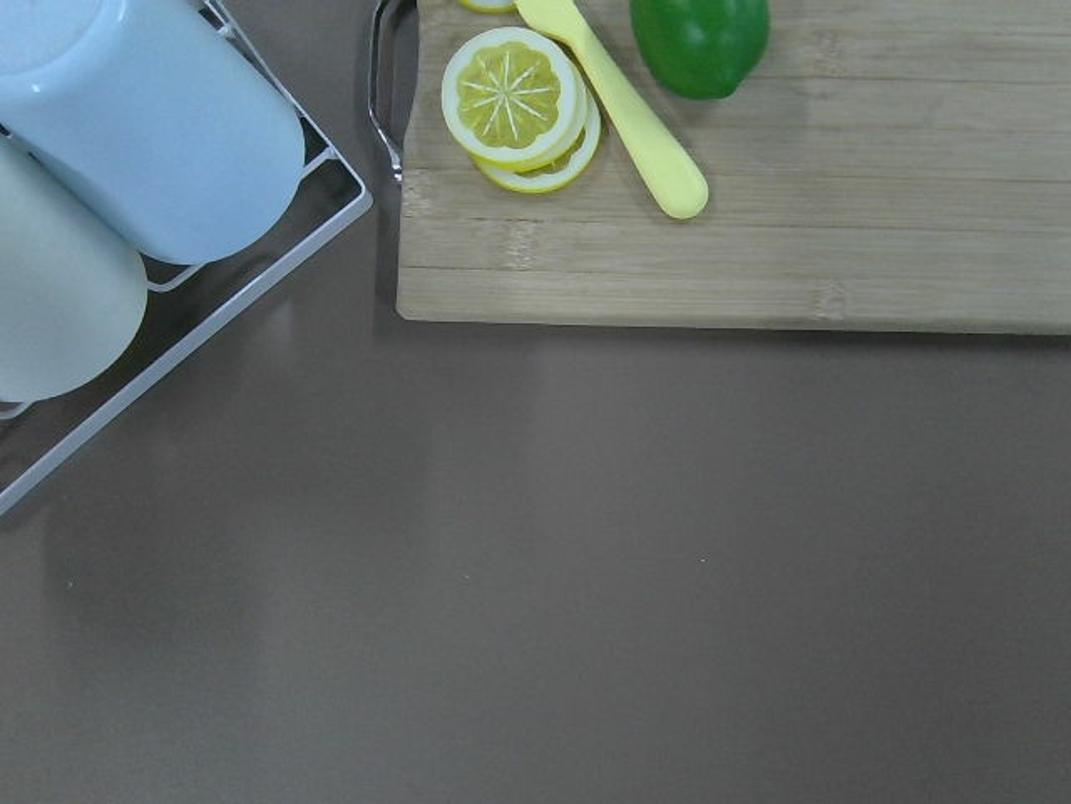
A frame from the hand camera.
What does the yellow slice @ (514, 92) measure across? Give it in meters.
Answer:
About 0.063 m.
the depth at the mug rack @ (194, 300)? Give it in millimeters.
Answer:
Around 352 mm.
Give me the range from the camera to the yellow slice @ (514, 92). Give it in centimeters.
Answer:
It's about 32.8 cm away.
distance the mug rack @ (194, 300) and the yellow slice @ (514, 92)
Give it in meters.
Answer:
About 0.170 m.
